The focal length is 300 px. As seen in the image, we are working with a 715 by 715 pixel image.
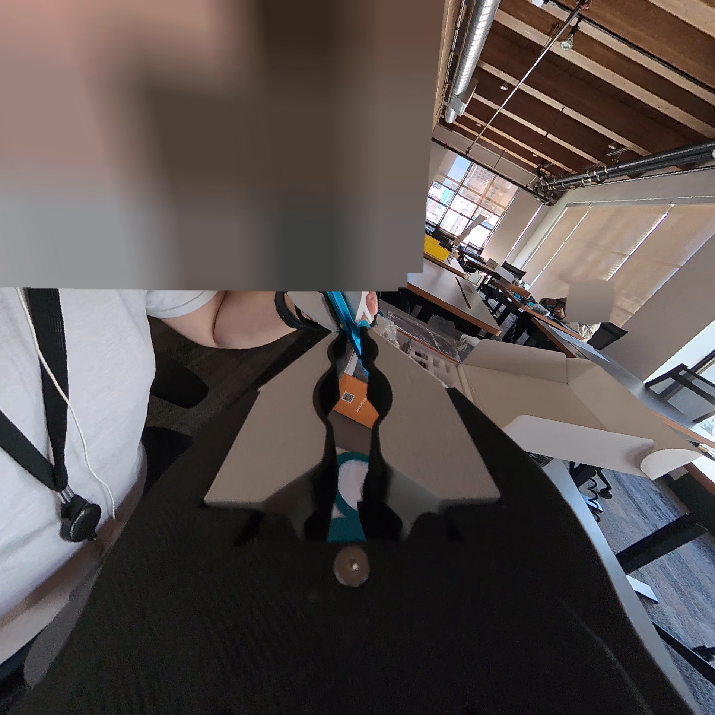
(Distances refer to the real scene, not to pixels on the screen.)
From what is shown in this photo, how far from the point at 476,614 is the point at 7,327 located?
31.7 cm

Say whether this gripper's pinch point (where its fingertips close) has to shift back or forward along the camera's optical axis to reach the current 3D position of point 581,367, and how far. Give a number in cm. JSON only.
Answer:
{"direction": "forward", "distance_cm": 62.2}

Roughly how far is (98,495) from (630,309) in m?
5.86

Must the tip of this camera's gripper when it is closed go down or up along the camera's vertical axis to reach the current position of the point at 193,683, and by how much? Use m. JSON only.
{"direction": "down", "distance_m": 0.055}

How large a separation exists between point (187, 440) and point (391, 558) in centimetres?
57.1

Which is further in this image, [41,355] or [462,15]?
[462,15]

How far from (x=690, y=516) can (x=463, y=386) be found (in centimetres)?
146.8

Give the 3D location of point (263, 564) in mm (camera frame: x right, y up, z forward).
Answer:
(-16, -35, 50)

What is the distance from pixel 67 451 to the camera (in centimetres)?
26.1

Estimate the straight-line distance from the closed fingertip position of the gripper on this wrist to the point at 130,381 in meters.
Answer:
0.29

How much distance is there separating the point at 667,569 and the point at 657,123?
5740 mm

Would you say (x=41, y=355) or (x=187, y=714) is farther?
(x=41, y=355)

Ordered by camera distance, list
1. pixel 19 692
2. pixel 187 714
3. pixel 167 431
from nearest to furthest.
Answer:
pixel 187 714 < pixel 19 692 < pixel 167 431

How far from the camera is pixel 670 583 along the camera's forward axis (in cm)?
173.6

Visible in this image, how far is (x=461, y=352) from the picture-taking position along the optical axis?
117.0 centimetres

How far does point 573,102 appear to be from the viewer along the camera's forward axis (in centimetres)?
433.7

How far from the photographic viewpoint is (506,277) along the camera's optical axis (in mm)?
3617

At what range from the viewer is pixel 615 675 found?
0.130ft

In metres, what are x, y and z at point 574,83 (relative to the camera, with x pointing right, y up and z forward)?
(3.053, 3.861, 4.229)

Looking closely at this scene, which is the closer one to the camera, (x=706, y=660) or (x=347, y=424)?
(x=347, y=424)

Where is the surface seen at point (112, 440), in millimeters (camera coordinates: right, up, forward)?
(-252, -86, 309)

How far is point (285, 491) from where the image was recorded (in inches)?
2.60

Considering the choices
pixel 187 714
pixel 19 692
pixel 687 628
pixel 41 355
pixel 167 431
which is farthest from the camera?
pixel 687 628

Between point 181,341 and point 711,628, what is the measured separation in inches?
124.96

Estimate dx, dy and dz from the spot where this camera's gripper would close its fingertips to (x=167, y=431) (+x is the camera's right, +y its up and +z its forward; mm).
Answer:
(-330, -142, 371)

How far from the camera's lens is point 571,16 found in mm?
2547

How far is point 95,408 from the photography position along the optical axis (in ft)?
0.92
